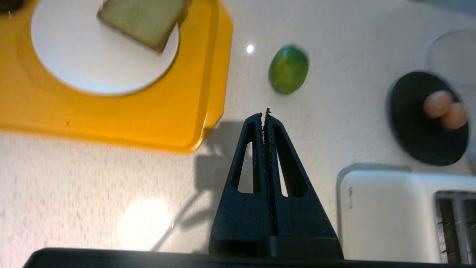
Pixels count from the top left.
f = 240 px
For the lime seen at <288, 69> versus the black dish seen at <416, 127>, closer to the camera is the lime.
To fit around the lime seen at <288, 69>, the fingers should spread 60 mm.
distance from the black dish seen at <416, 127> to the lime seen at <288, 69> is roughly 292 mm
